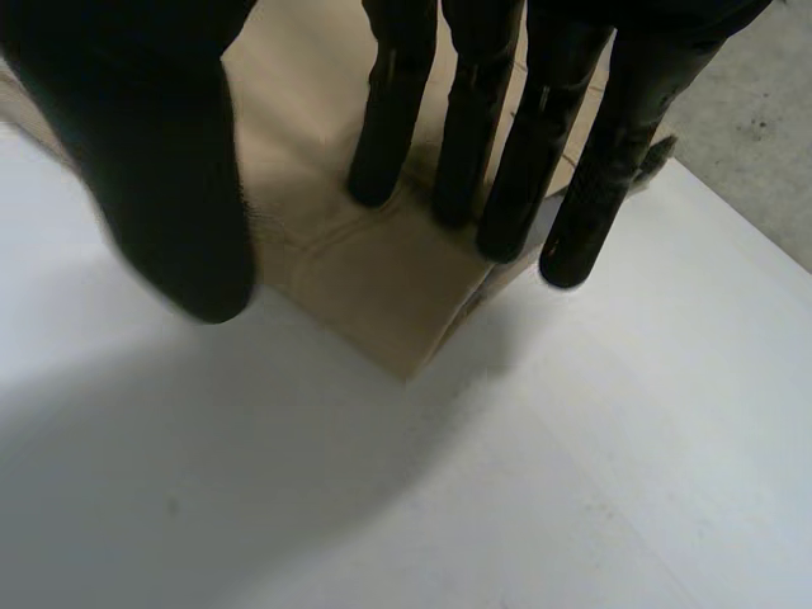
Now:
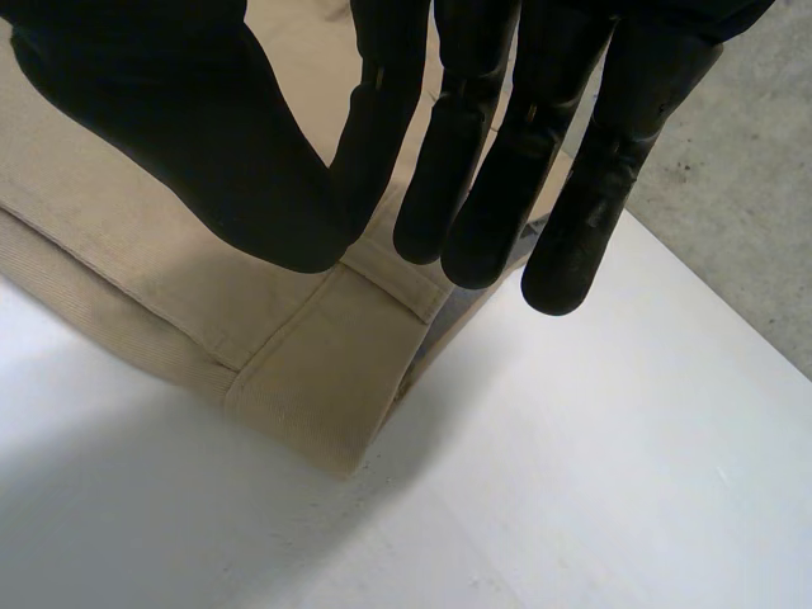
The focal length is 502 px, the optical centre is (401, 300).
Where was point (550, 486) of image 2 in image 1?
[651, 421]
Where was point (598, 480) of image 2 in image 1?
[698, 420]
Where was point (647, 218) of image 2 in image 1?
[714, 181]
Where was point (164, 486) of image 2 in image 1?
[278, 387]
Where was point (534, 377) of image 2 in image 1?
[624, 317]
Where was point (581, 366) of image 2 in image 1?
[669, 311]
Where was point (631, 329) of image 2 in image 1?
[712, 282]
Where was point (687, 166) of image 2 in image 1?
[762, 123]
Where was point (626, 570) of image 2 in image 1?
[736, 510]
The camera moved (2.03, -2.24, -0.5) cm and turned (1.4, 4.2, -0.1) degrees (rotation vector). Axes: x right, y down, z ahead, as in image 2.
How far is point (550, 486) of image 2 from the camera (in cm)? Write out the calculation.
In image 1: (651, 421)
Lens distortion: small
Corrected for the turn = (651, 421) rotated by (-1.4, -4.2, 0.1) degrees = (608, 430)
Disparity in x = 608 − 550 = 58 px
Pixels from centre = 608 − 401 = 207 px
Depth = (focal length × move right − pixels from centre × move ahead) / disparity = (502 × 2.03 − 207 × (-0.5)) / 58 = (1019.06 − (-103.5)) / 58 = 1122.56 / 58 = 19.4 cm
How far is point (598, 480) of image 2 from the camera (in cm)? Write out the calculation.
In image 1: (698, 420)
Lens distortion: small
Corrected for the turn = (698, 420) rotated by (-1.4, -4.2, 0.1) degrees = (652, 429)
Disparity in x = 652 − 598 = 54 px
Pixels from centre = 652 − 401 = 251 px
Depth = (focal length × move right − pixels from centre × move ahead) / disparity = (502 × 2.03 − 251 × (-0.5)) / 54 = (1019.06 − (-125.5)) / 54 = 1144.56 / 54 = 21.2 cm
